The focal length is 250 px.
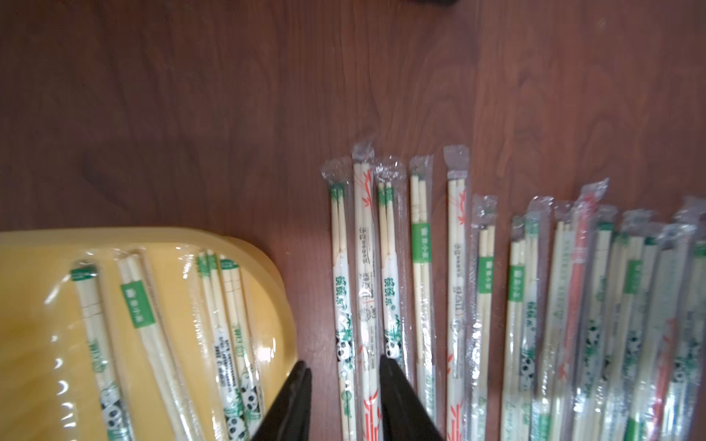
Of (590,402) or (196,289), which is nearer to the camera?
(196,289)

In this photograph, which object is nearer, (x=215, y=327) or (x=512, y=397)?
(x=215, y=327)

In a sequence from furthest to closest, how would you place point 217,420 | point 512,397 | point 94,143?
point 512,397
point 217,420
point 94,143

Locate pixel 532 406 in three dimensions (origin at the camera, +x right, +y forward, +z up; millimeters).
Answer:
(155, 208, -145)

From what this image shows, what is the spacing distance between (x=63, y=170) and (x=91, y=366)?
117mm

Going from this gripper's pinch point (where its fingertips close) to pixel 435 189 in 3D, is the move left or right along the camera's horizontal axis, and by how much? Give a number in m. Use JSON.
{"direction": "right", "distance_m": 0.064}

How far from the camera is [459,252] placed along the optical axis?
0.611 ft

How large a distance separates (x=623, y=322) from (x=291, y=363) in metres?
0.275

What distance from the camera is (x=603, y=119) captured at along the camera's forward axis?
19.5 centimetres

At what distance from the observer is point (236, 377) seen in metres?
0.172

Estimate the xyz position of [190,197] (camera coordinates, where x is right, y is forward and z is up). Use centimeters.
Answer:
(-10.1, 15.8, 1.6)

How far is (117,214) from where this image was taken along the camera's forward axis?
15.4 centimetres

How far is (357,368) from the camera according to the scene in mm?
188

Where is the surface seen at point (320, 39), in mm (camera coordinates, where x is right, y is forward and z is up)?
(-19, 161, 112)

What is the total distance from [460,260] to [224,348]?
0.178 meters

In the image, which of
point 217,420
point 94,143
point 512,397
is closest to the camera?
point 94,143

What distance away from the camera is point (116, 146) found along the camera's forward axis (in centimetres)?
15.0

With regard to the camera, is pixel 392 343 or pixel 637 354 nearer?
pixel 392 343

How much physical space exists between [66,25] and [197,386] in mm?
221

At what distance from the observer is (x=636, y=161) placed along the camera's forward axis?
202mm

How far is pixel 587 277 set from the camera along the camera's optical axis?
7.97 inches

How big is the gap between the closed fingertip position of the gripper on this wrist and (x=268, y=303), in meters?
0.090

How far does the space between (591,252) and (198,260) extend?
29.8 cm

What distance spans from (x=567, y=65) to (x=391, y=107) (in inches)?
5.59

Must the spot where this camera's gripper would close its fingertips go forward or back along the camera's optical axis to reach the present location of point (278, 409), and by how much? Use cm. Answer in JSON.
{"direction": "back", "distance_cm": 2.9}

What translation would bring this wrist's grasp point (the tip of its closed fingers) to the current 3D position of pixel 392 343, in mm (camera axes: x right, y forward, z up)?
(33, 93, -35)

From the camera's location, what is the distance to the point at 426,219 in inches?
7.11
